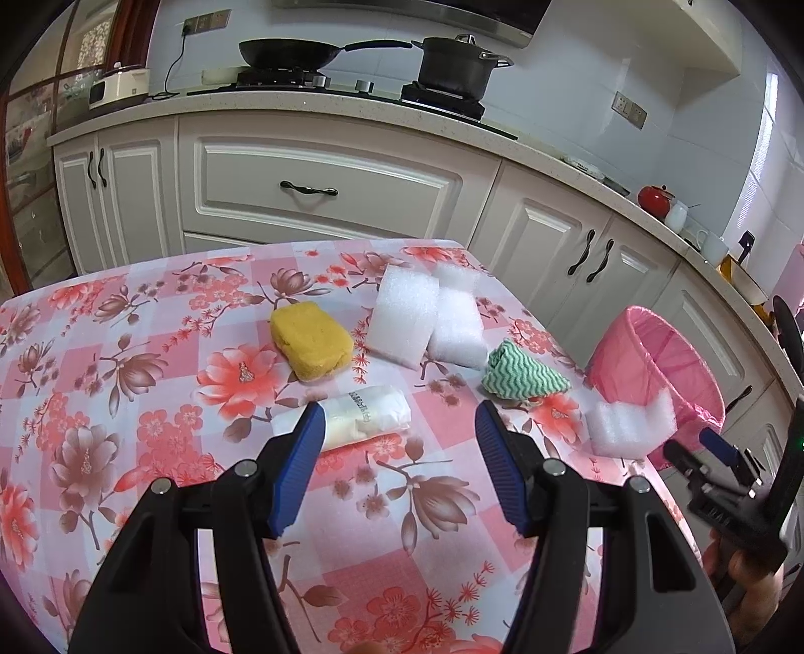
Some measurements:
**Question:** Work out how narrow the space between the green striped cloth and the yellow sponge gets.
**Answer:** 11.3 cm

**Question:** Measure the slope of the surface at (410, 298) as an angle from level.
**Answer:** 9 deg

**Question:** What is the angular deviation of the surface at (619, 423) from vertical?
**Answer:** 75 deg

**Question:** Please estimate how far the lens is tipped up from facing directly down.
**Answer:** 50 deg

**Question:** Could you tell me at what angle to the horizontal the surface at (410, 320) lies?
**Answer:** 63 deg

